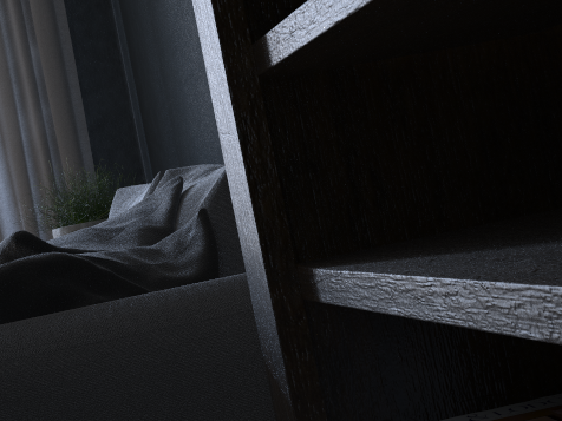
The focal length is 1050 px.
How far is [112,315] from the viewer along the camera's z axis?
1.23 m

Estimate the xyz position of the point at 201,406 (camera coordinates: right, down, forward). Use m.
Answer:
(-0.09, 0.22, 1.17)

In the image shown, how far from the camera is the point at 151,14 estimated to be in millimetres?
3735

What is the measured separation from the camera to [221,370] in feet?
3.90

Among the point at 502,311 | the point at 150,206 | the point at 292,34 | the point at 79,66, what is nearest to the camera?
the point at 502,311

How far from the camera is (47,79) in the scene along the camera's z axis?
14.1 ft

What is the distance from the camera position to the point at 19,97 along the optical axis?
4.30 meters

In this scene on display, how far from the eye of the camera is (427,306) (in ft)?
2.50

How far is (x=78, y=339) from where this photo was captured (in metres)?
1.18

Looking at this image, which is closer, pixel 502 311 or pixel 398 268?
pixel 502 311

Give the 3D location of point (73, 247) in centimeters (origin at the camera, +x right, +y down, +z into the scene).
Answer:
(-32, 6, 162)

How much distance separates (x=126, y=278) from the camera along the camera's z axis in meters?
1.47

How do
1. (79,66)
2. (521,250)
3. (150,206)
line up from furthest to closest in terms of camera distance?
1. (79,66)
2. (150,206)
3. (521,250)

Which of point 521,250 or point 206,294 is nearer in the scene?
point 521,250

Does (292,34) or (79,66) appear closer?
(292,34)

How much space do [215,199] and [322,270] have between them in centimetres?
61

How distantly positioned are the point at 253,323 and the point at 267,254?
188 mm

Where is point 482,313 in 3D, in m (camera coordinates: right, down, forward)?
(0.13, 0.06, 0.68)

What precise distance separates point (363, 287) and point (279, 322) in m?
0.20

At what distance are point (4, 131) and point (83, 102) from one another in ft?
1.39

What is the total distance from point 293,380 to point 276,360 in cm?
3

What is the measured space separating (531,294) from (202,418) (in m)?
0.63

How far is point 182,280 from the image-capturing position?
58.6 inches
